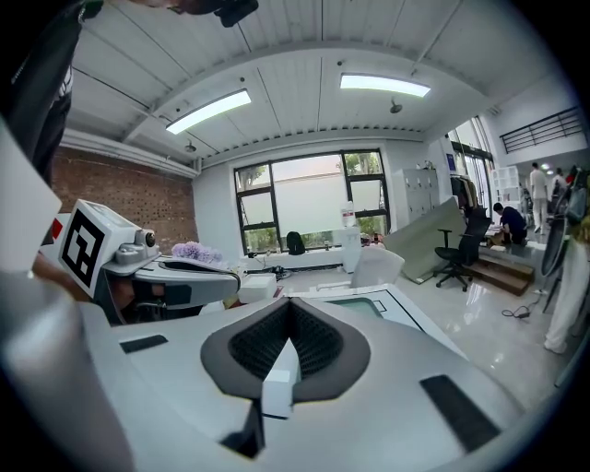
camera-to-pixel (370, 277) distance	0.8 meters
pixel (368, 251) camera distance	1.0 meters
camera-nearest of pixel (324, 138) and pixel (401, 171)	pixel (401, 171)
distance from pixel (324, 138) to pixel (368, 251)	2.6 meters
